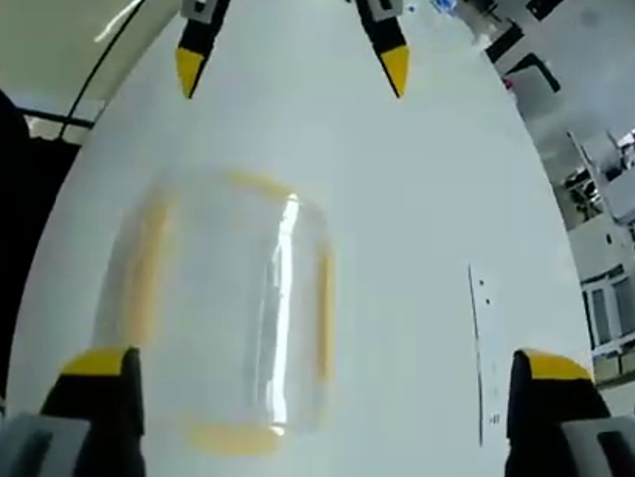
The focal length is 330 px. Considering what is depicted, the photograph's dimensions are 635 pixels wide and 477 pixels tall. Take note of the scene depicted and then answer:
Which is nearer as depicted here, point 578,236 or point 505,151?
point 505,151

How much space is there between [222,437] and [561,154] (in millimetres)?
3124

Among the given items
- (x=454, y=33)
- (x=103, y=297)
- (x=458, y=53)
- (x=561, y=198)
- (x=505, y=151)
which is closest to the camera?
(x=103, y=297)

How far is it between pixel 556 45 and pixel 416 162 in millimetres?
2961

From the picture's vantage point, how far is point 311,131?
44.8cm

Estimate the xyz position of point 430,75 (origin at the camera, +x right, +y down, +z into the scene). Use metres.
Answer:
(0.305, -0.432, 0.761)

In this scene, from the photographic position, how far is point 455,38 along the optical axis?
1131 millimetres

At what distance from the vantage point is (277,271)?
342 millimetres

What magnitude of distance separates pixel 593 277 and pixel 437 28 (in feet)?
6.092

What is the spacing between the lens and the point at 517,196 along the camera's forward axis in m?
0.721

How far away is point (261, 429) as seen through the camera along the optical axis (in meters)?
0.266

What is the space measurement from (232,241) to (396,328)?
0.220m

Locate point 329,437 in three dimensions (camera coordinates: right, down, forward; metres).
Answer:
(0.012, 0.205, 0.292)

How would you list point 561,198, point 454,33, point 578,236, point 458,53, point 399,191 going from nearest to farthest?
1. point 399,191
2. point 458,53
3. point 454,33
4. point 578,236
5. point 561,198

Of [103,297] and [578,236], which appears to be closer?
[103,297]

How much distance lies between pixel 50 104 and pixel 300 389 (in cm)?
62.5

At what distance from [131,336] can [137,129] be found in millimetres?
226

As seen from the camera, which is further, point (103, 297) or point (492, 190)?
point (492, 190)

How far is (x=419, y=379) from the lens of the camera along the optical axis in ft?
1.212

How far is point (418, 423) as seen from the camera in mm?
343

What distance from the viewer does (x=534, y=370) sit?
8.3 centimetres

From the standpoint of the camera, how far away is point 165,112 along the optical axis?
34.6 centimetres

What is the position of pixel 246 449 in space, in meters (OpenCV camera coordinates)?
(-0.065, 0.196, 0.251)
